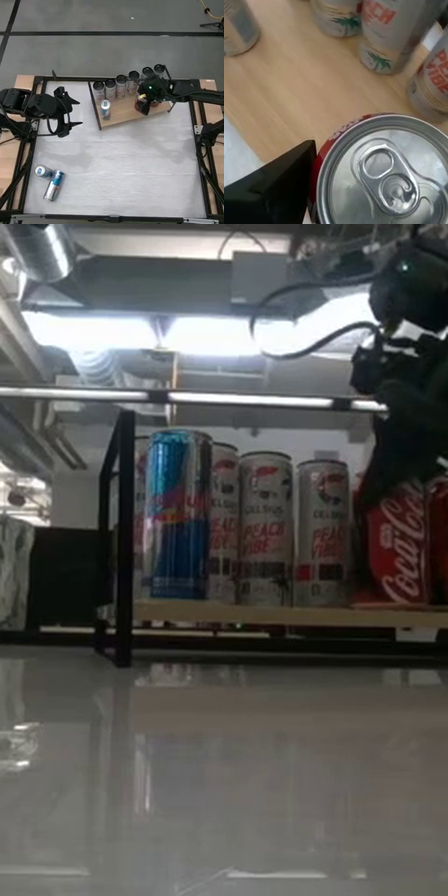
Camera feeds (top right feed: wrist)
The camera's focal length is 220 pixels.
Q1. Euclidean distance, fingertips → the red cola can @ [393, 178]? (Unit: inches)
A1. 1.3

